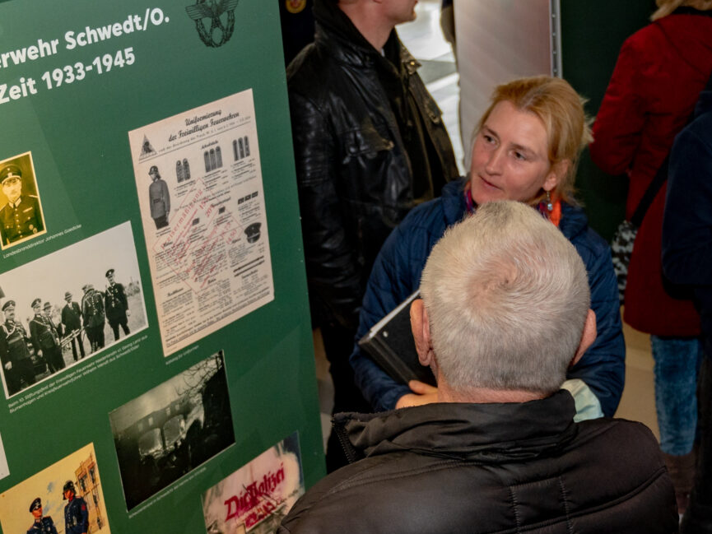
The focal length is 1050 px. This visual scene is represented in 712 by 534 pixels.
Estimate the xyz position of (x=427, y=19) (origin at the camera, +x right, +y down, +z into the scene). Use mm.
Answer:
(736, -2536, 10953)

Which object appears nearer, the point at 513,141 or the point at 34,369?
the point at 34,369

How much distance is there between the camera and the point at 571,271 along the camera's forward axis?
158 centimetres

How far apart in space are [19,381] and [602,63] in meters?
3.82

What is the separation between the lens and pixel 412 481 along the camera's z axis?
4.69ft

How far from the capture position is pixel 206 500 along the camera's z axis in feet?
7.74

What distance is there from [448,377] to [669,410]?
84.2 inches

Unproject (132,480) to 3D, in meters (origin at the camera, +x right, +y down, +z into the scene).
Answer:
(-0.46, 0.44, 2.17)

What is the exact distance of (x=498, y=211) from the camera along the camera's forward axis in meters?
1.68

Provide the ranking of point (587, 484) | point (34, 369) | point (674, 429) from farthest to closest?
point (674, 429) → point (34, 369) → point (587, 484)

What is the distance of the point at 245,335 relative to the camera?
2374mm

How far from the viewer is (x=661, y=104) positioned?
3.42 metres

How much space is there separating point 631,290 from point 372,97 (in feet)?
3.21

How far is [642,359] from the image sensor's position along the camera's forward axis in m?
4.68

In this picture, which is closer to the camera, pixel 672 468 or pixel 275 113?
pixel 275 113

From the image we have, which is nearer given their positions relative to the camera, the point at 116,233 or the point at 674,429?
the point at 116,233

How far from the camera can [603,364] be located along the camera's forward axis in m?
2.54

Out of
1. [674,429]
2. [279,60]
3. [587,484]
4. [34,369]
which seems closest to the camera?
[587,484]

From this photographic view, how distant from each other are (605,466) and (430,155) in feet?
6.46

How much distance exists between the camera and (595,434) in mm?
1555

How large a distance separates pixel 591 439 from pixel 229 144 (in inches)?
41.6

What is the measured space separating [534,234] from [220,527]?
1.20 metres

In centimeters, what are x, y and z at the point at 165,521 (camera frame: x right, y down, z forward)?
(-41, 55, 226)
